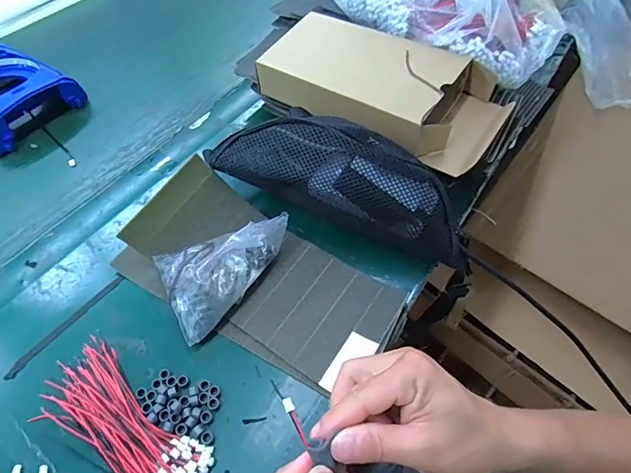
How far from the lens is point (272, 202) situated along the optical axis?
479mm

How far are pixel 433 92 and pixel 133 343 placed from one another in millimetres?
411

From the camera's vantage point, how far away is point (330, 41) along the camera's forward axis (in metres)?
0.53

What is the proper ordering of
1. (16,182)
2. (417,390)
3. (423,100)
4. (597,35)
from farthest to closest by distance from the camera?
(597,35) → (16,182) → (423,100) → (417,390)

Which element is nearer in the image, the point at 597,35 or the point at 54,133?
the point at 54,133

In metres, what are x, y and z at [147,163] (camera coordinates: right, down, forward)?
(-0.229, -0.099, 0.542)

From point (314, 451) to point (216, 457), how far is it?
0.13 m

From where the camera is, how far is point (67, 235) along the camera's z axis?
0.47 metres

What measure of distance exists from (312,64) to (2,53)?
19.97 inches

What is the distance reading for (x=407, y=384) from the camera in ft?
0.88

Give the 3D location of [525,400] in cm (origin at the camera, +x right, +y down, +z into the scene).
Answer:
(38.0, 29.9, 81.5)

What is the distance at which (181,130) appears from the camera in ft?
1.93

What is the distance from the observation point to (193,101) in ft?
2.08

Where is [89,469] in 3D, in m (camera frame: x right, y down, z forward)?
(-0.188, 0.192, 0.334)

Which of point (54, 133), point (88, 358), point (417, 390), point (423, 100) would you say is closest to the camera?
point (417, 390)

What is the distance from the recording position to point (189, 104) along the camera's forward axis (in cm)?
63.0

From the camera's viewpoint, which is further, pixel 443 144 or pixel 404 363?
pixel 443 144

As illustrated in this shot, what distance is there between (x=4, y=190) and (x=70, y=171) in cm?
8.7

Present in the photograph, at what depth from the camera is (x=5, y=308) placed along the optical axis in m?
0.41

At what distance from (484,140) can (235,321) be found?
0.34 m

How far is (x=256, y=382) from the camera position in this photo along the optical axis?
1.239 ft

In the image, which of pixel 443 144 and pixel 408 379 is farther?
pixel 443 144

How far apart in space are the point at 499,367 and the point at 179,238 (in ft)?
2.17
